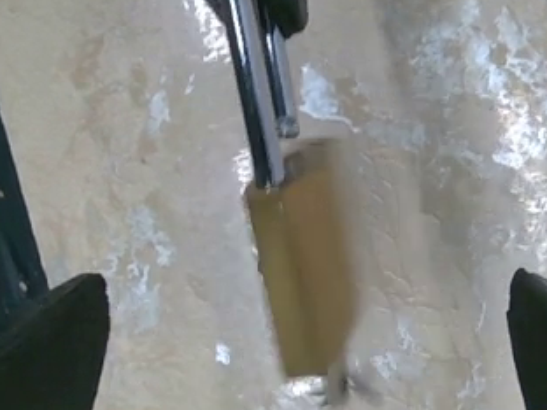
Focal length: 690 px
[INFO] lens-to-spot at (18, 293) distance (cm): 32
[INFO] lens-to-spot at (397, 6) distance (cm): 27
[INFO] lens-to-spot at (539, 233) distance (cm): 27
[INFO] lens-to-spot at (237, 286) distance (cm): 30
[INFO] lens-to-spot at (123, 34) distance (cm): 30
[INFO] lens-to-spot at (300, 256) distance (cm): 15
[INFO] depth to the spot at (372, 198) (cm): 28
